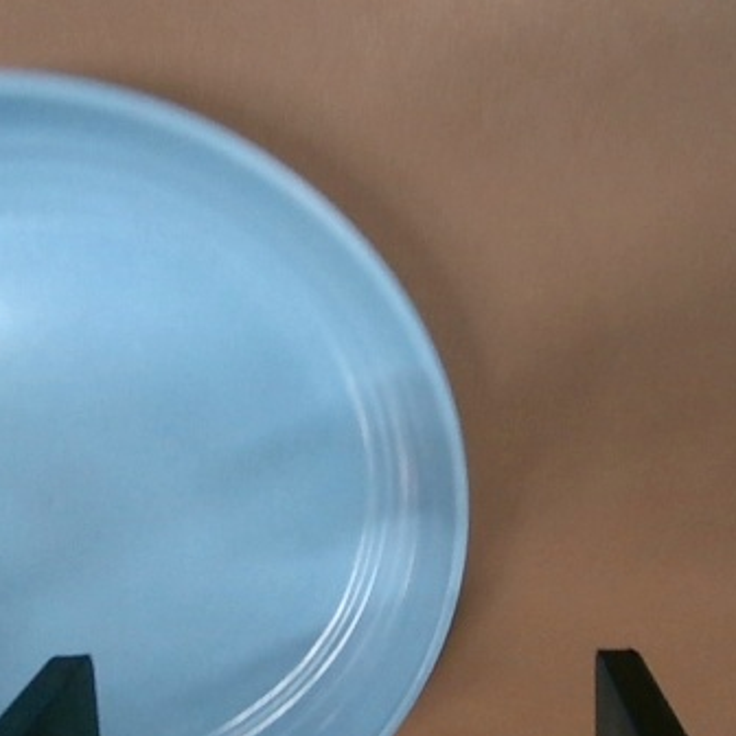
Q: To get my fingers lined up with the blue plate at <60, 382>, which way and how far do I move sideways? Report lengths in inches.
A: It's 2.8 in to the left.
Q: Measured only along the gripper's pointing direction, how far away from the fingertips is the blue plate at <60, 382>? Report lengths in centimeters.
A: About 4.6 cm, forward only.
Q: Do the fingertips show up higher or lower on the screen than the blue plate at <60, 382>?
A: In the picture, the fingertips appear lower than the blue plate at <60, 382>.
